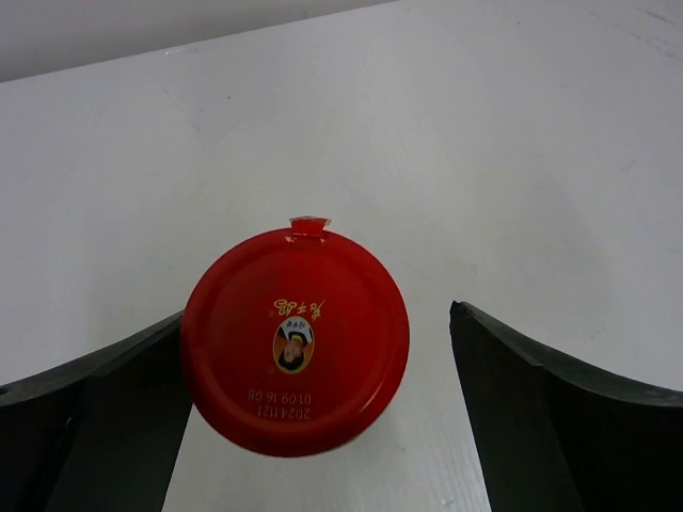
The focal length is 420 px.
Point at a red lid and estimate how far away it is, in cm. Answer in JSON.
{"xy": [295, 330], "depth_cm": 11.6}
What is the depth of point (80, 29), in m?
0.325
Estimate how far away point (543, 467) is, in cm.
8.1
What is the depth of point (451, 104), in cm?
31.3
